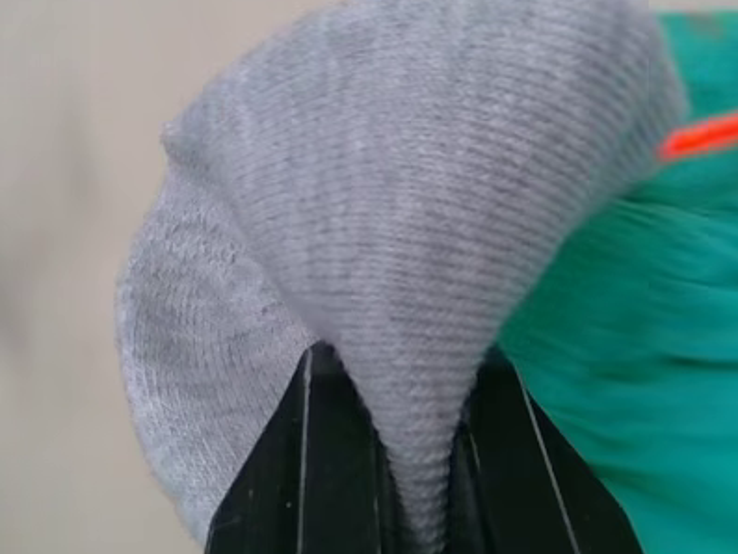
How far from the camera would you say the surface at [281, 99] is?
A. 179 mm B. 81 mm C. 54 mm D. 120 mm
B.
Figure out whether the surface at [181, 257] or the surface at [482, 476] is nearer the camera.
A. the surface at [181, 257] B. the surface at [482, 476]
B.
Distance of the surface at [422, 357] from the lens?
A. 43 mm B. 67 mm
B.
